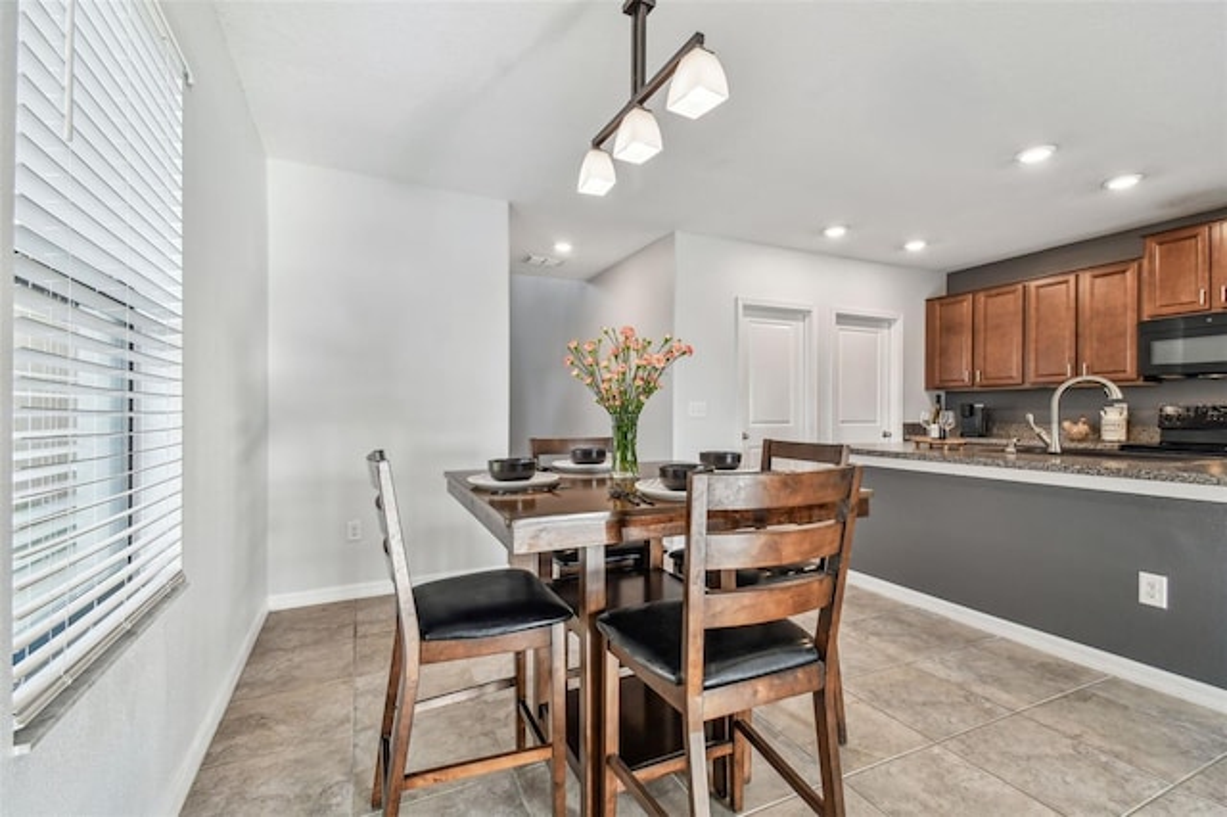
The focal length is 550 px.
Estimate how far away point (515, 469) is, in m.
1.693
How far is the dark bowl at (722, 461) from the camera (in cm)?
186.9
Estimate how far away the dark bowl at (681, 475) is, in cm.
156.2
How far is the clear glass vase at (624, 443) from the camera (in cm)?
180.7
